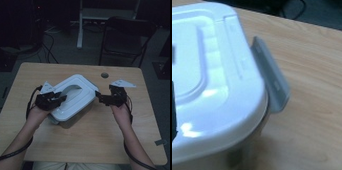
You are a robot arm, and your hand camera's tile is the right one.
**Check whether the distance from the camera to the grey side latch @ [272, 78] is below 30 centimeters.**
yes

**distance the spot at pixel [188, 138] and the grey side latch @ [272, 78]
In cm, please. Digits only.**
9.1

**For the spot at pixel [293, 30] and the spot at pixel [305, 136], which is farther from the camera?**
spot at pixel [293, 30]

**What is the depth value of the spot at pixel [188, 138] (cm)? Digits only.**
13.7

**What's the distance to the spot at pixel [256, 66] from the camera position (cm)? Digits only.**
17.8

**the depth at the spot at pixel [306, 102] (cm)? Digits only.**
31.4

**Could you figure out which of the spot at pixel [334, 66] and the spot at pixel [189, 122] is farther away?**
spot at pixel [334, 66]

